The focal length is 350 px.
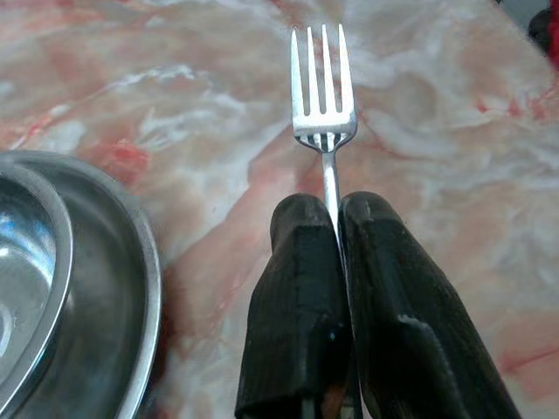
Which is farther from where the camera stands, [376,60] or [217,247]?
[376,60]

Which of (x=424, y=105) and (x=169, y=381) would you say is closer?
(x=169, y=381)

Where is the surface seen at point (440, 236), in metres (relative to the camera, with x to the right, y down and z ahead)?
(0.092, 0.016, 0.198)

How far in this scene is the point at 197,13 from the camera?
0.348 meters

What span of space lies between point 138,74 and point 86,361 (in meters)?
0.223

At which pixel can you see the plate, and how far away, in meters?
(97,289), 0.169 meters

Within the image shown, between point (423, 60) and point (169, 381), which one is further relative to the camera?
point (423, 60)

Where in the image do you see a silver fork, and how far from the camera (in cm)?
(325, 126), 12.8 cm

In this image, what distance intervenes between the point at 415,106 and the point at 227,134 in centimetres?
14.2

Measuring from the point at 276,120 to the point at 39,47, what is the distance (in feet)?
0.774

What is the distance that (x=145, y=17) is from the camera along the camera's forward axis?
343 mm

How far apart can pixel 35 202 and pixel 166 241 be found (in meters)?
0.063

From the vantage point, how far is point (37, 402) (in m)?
0.141

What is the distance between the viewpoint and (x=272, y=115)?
0.253 m

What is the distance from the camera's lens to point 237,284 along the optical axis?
17.9 cm

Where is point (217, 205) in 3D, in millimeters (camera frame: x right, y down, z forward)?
(-36, -1, 206)

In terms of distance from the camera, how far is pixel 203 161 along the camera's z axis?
0.744 feet

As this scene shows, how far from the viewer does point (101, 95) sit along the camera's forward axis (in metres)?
0.270

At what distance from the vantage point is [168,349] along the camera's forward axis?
15.9 centimetres
